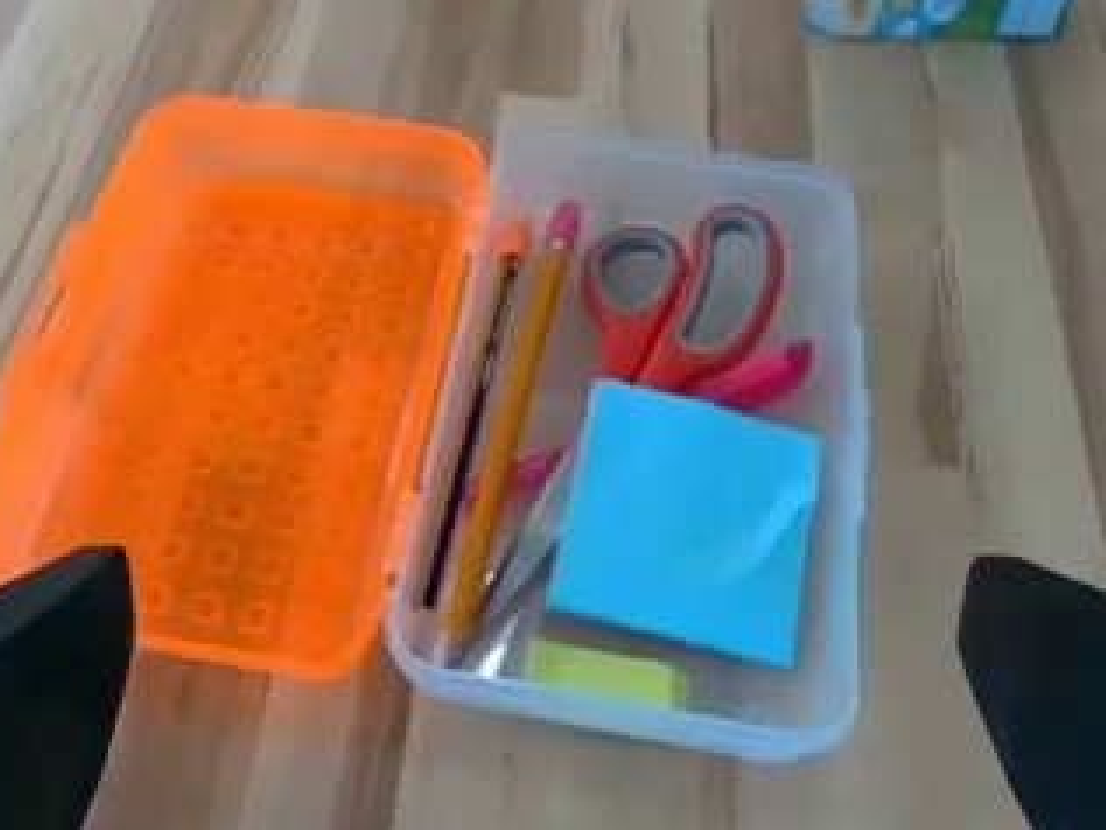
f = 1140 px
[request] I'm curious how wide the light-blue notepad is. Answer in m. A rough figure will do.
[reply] Looks like 0.08 m.
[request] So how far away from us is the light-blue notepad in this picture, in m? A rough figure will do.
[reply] Depth: 0.35 m.
